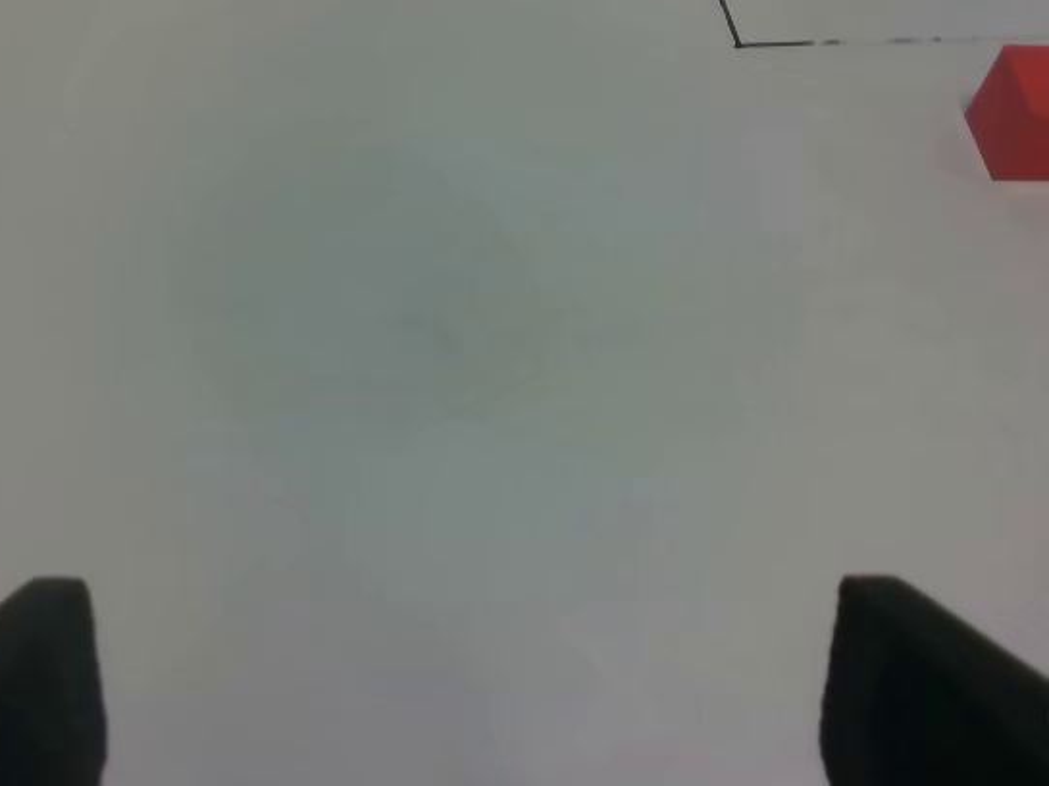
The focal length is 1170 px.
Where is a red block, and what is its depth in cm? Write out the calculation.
Location: (1007, 112)
Opposite edges: (1007, 47), (1007, 180)
Apparent size = 180 - 47 = 133 px
Actual size ≈ 4.9 cm
Depth = focal length * actual size / apparent size = 1170 * 4.9 / 133 = 43.1 cm
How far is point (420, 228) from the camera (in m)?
0.42
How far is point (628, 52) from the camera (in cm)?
48.0
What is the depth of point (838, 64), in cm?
47.9
